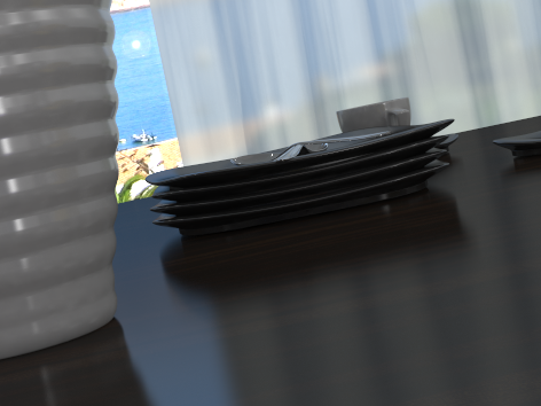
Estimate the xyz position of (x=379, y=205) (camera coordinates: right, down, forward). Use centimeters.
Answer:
(8, 0, 71)

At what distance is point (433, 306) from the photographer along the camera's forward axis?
1.20ft

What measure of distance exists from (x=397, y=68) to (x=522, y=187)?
118 inches

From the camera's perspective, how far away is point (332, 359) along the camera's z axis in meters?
0.32

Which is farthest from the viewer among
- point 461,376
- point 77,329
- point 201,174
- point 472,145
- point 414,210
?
point 472,145

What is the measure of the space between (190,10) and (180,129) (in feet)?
1.36

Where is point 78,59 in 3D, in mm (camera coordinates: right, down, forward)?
(-81, -61, 423)

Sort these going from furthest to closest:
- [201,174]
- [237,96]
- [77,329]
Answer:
[237,96] → [201,174] → [77,329]

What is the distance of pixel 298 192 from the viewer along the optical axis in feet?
2.33

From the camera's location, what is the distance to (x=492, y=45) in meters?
3.67

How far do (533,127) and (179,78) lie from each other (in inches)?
95.1

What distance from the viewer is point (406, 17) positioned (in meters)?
3.62

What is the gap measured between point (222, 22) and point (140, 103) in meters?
0.45

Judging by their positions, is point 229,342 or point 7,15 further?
point 7,15

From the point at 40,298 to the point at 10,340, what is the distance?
0.07 feet

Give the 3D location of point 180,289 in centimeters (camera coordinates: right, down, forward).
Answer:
(-5, 4, 52)

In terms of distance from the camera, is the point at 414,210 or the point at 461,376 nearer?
the point at 461,376

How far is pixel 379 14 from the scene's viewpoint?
357cm

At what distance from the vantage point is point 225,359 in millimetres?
348

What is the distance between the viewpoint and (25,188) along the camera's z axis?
41cm

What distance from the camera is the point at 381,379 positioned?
29 centimetres

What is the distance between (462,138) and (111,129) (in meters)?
0.89

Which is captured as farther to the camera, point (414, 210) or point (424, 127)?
point (424, 127)
